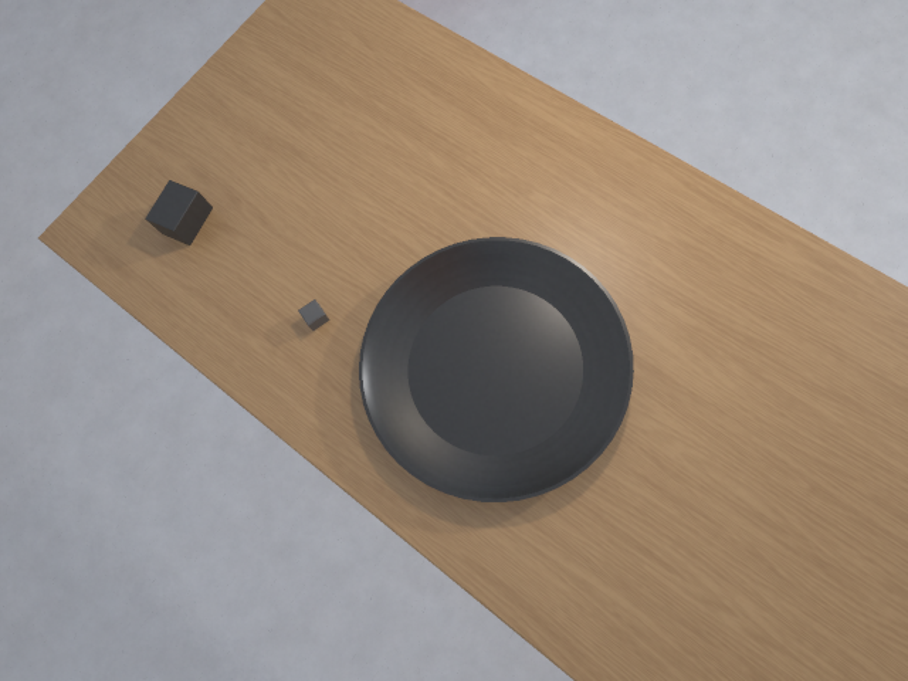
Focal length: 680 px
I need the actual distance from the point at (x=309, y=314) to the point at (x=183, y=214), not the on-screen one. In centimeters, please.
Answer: 18.5 centimetres
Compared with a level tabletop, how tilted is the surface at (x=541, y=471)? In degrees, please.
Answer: 27 degrees
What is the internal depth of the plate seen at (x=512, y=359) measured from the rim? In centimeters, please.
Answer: 2.3 centimetres
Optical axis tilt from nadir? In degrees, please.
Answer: 18 degrees
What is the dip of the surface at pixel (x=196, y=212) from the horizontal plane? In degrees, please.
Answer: 89 degrees
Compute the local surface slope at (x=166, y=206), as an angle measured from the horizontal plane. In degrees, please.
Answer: 0 degrees
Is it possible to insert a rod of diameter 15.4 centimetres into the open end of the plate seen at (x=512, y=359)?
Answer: Yes
